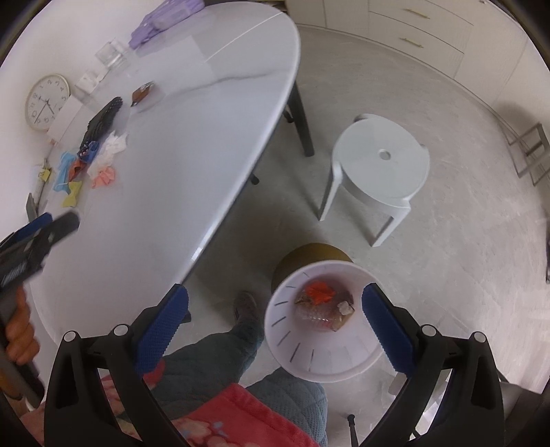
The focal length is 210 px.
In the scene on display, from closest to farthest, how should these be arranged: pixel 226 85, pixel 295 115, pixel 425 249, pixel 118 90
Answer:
pixel 226 85, pixel 118 90, pixel 295 115, pixel 425 249

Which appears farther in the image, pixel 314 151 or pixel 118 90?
pixel 314 151

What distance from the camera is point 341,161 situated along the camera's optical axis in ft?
1.71

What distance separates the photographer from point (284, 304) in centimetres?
47.1

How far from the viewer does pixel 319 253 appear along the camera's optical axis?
2.101 feet

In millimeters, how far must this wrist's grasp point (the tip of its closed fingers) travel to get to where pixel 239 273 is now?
865

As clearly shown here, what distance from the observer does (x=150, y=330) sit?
0.06 meters

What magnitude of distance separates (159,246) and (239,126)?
6.53 inches

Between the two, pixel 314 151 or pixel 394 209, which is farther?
pixel 314 151

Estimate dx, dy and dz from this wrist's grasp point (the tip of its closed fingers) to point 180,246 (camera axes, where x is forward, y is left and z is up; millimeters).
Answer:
(79, 101, 16)

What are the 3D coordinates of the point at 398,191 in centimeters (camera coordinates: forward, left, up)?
(47.3, -31.9, 9.2)

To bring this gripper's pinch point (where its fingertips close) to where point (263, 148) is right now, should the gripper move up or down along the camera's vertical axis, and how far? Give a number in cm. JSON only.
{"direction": "up", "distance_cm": 12.0}

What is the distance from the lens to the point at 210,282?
0.98 m

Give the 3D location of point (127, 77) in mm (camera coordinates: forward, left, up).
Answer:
(381, 427, 432)

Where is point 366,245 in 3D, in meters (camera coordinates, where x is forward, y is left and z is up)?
(0.868, -0.403, -0.081)

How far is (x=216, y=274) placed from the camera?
3.220 ft

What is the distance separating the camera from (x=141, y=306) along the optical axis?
205 millimetres

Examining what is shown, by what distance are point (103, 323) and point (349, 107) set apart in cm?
136.9

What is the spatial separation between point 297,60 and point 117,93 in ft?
1.59

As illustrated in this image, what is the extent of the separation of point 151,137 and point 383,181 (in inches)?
20.50

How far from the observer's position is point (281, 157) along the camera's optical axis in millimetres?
1048

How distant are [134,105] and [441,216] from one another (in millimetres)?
1227

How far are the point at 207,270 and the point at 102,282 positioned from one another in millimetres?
782

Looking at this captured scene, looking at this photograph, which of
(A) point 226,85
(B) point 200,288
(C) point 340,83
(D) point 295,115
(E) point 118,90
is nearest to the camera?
(A) point 226,85

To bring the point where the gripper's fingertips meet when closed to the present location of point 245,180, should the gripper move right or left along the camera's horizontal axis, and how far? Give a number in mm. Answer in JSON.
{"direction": "left", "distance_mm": 31}

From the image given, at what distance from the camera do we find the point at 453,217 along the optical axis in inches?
31.00

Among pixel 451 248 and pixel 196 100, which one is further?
pixel 451 248
